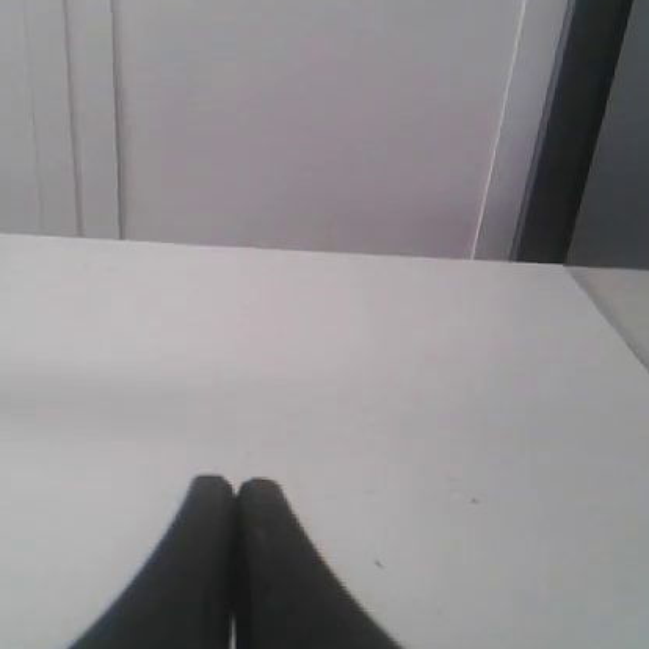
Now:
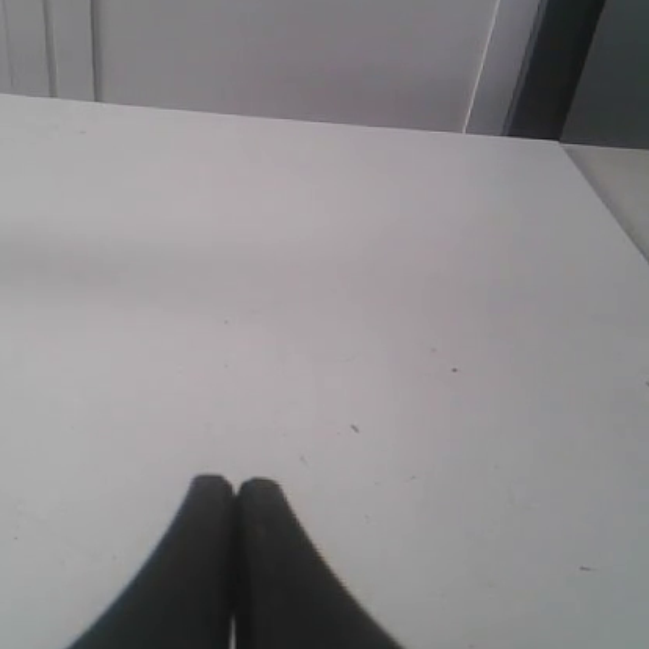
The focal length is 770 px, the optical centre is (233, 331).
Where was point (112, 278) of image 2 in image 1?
[138, 414]
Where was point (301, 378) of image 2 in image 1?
[323, 512]
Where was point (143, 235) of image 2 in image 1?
[167, 371]
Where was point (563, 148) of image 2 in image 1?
[568, 271]
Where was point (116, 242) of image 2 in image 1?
[142, 378]
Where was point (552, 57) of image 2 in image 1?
[554, 181]
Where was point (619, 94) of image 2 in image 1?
[622, 215]
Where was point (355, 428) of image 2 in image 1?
[378, 564]
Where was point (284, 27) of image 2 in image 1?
[296, 162]
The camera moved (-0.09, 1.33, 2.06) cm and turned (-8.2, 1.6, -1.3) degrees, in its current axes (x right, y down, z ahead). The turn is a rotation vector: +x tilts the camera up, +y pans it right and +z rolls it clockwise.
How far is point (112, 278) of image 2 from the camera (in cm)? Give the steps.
In image 1: (138, 414)
Lens distortion: small
Corrected for the turn = (138, 414) rotated by (8.2, -1.6, 1.3) degrees = (116, 301)
Parallax in y = 301 - 278 = 23 px
Pixels from centre = 301 - 331 = -30 px
Depth = (focal length * move down - pixels from centre * move ahead) / parallax = (770 * 1.33 - (-30) * 2.06) / 23 = (1024.1 - (-61.8)) / 23 = 1085.9 / 23 = 47.2 cm
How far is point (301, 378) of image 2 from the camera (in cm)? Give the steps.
In image 1: (323, 512)
Lens distortion: small
Corrected for the turn = (323, 512) rotated by (8.2, -1.6, 1.3) degrees = (297, 400)
Parallax in y = 400 - 378 = 22 px
Pixels from centre = 400 - 331 = 69 px
Depth = (focal length * move down - pixels from centre * move ahead) / parallax = (770 * 1.33 - 69 * 2.06) / 22 = (1024.1 - 142.14) / 22 = 881.96 / 22 = 40.1 cm
